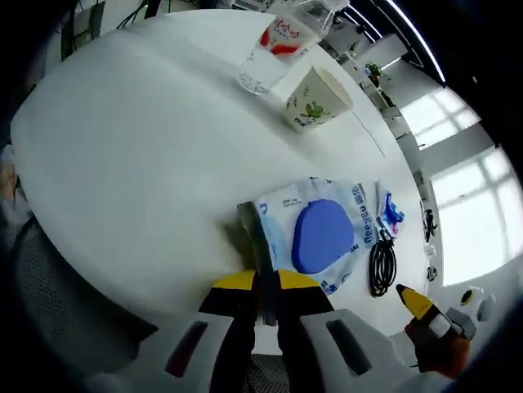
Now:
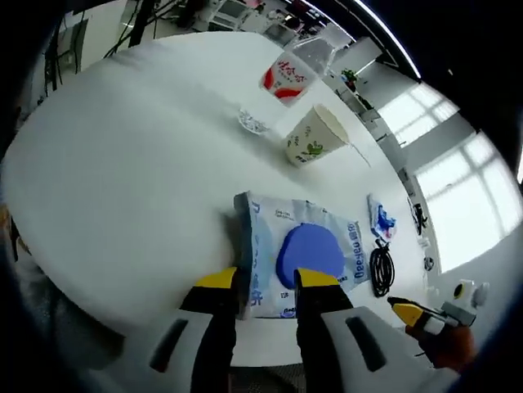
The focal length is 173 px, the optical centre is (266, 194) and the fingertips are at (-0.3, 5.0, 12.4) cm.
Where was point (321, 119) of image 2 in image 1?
[321, 79]
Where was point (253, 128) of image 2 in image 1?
[252, 89]
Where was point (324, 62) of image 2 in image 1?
[319, 19]
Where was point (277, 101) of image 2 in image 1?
[274, 59]
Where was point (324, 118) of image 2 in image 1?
[325, 79]
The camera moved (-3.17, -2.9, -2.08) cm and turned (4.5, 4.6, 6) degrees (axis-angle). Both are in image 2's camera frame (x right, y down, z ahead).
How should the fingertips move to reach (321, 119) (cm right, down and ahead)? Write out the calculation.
Match in image 1: (321, 79)
Lens distortion: large, but it mostly cancels out here
With the camera's turn undone = (321, 79) rotated by (-4.5, -4.6, -6) degrees = (293, 96)
Disparity in x = 293 - 321 = -28 px
Pixels from centre = 293 - 266 = 27 px
Depth = (focal length · move right - pixels from centre · move ahead) / disparity = (173 · (-3.17) - 27 · (-2.08)) / (-28) = (-548.41 - (-56.16)) / (-28) = -492.25 / (-28) = 17.6 cm
Right of the camera ≈ 6.2 cm
Down from the camera ≈ -8.5 cm
Offset = (right, down, depth) - fingertips = (6.2, -8.5, 17.6) - (-0.3, 5.0, 12.4) = (6.5, -13.5, 5.2) cm
Is that point where the fingertips would close? no
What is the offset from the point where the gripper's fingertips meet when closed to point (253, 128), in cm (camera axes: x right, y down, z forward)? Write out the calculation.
Match in image 1: (252, 89)
Lens distortion: too large to triangulate
Estimated depth ≈ 21.9 cm
Right of the camera ≈ -1.8 cm
Down from the camera ≈ -8.8 cm
Offset = (right, down, depth) - fingertips = (-1.8, -8.8, 21.9) - (-0.3, 5.0, 12.4) = (-1.5, -13.8, 9.5) cm
Is that point where the fingertips would close? no
